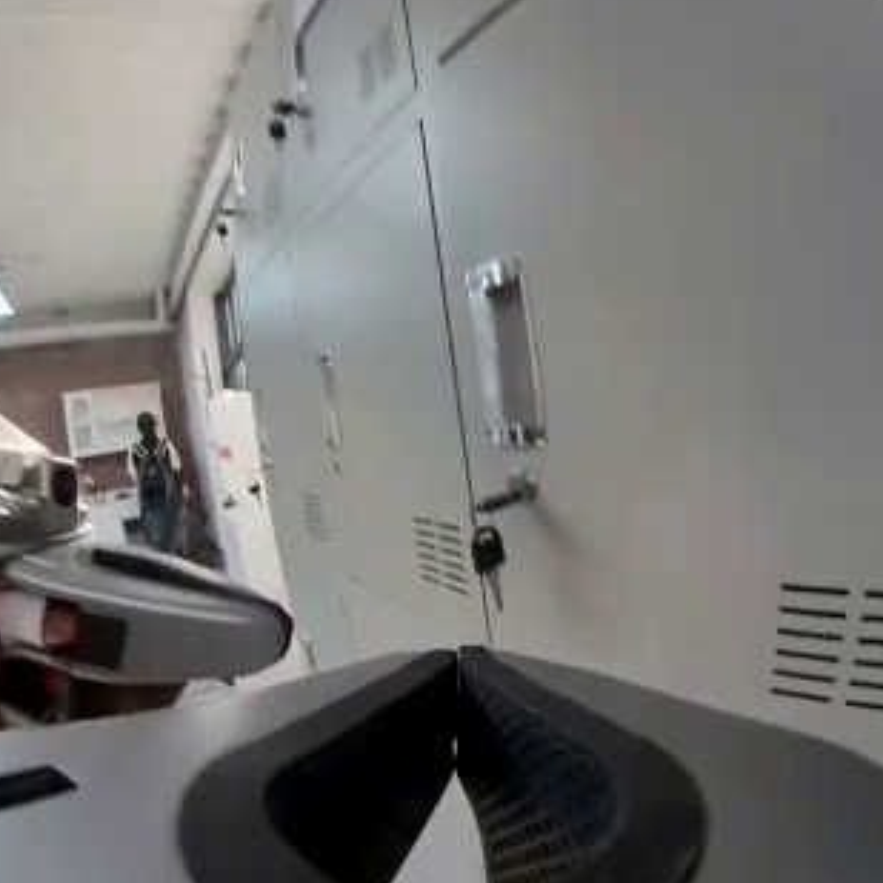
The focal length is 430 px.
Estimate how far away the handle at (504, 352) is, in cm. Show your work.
Physical size ≈ 11.9 cm
Endpoints: (493, 261), (517, 451)
Size in the image = √((517 - 493)² + (451 - 261)²) = 192 px
Depth = focal length · physical size / size in the image = 430 · 11.9 / 192 = 26.7 cm
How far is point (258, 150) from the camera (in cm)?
57.0
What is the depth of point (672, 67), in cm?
15.1
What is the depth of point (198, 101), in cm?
169.3
